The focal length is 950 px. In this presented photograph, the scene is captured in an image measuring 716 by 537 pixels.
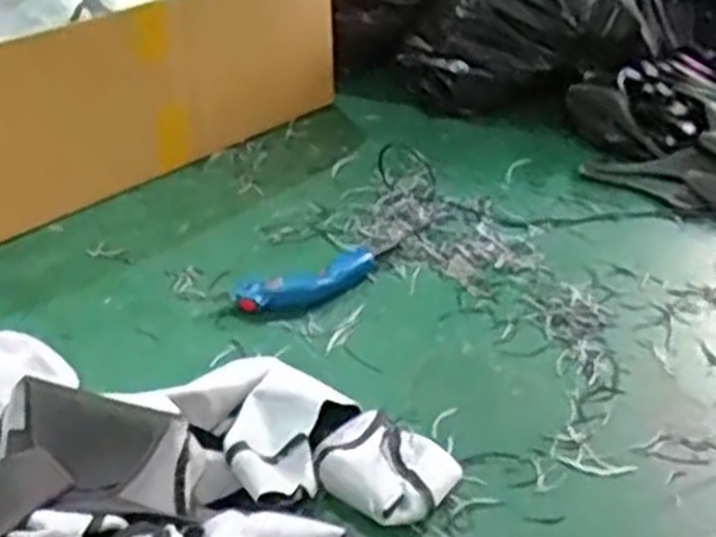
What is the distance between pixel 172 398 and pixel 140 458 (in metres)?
0.123

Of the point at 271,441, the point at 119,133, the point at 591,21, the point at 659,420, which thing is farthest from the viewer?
the point at 591,21

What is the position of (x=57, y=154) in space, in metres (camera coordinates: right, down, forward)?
(-0.445, -0.169, 1.372)

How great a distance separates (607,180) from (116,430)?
952 millimetres

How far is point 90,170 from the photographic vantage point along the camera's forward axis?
1.422 metres

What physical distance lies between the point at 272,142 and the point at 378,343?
0.536 metres

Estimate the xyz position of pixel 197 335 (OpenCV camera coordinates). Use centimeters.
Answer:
(-21.3, 8.9, 124.8)

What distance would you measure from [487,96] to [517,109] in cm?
5.7

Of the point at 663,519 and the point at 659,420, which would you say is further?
the point at 659,420

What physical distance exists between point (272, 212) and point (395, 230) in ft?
0.640

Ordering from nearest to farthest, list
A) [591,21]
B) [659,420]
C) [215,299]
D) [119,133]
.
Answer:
[659,420] → [215,299] → [119,133] → [591,21]

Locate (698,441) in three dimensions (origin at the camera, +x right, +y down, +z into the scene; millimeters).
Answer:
(387, 196, 1112)

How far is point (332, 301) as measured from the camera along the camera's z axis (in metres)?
1.287

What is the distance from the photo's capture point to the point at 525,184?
155.4 cm

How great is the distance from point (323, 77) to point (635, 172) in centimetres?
55.5

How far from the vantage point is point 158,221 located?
4.751ft

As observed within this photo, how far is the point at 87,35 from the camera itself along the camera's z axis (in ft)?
4.318

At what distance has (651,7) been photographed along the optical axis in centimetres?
170.9

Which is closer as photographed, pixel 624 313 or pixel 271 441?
pixel 271 441

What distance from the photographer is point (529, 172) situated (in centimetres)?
157.3

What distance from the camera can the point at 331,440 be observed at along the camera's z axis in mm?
1053

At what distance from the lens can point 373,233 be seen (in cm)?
143.5
